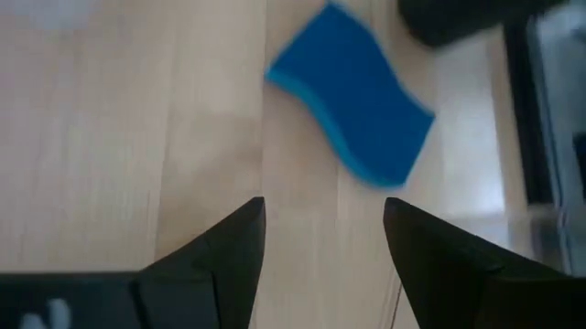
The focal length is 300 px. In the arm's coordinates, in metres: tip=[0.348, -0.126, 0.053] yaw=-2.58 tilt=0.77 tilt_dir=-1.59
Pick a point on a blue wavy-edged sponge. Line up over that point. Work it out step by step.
Blue wavy-edged sponge: at (330, 68)
Where the gripper would land: (264, 221)
Error right in the image ~ 0.035 m
Error up in the image ~ 0.094 m
Image right, in the arm's axes = (cos(yaw), sin(yaw)) = (cos(-2.58), sin(-2.58)) = (-0.846, -0.533)
Image up, in the arm's axes = (-sin(yaw), cos(yaw)) = (0.533, -0.846)
Move = error right * image right + error up * image up = 0.035 * (-0.846, -0.533) + 0.094 * (0.533, -0.846) = (0.020, -0.098) m
Goal = tip + move = (0.348, -0.126) + (0.020, -0.098) = (0.368, -0.224) m
Length of the move = sqrt(0.020**2 + (-0.098)**2) = 0.100 m
Lined up before moving (within 0.02 m)? 0.100 >= 0.02, so no
